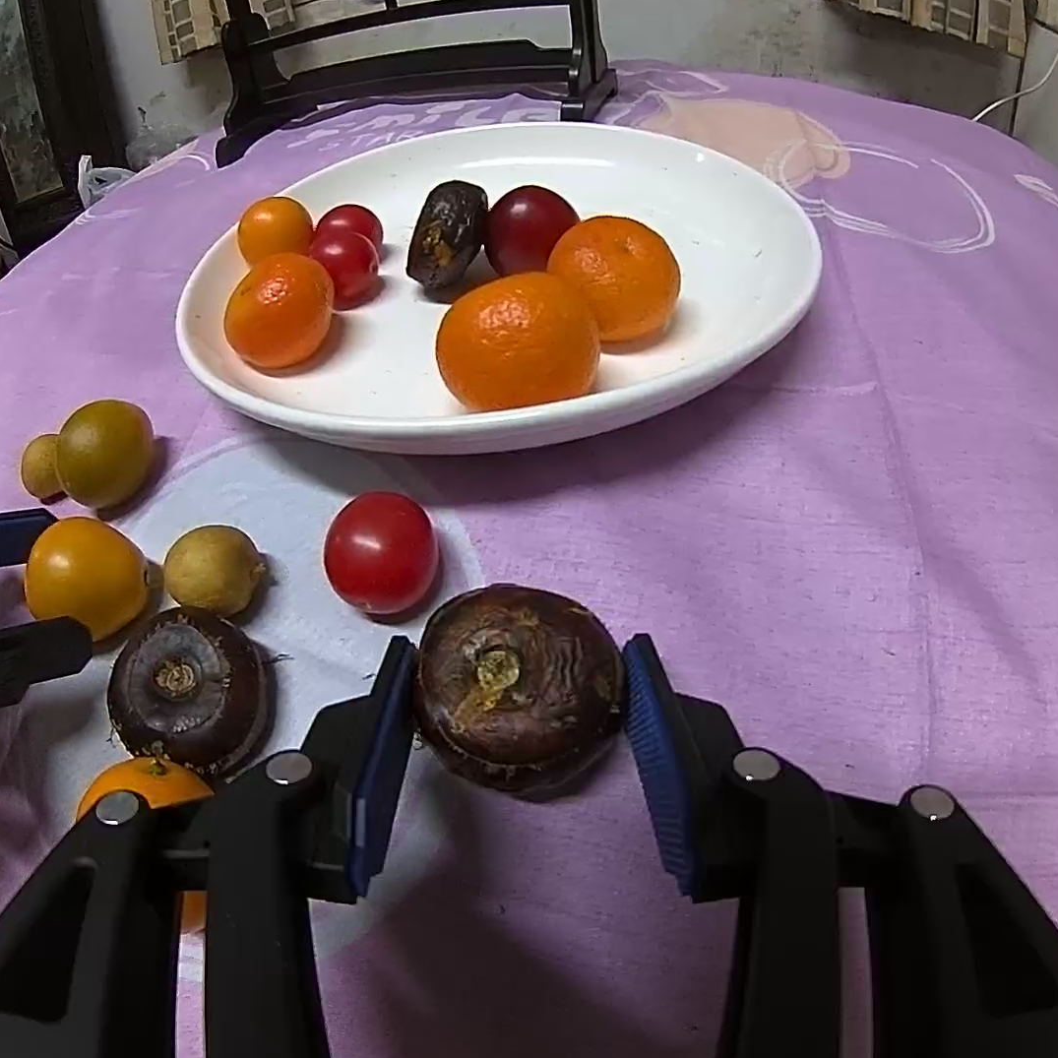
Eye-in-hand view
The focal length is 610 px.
For the red cherry tomato at (383,555), the width is 0.03 metres.
The estimated depth of the small yellow fruit at (214,569) from the camera is 0.14 metres.
The red cherry tomato at (383,555) sits 0.14 metres from the camera.
From where the picture was taken, the white plate is about 0.23 metres away.
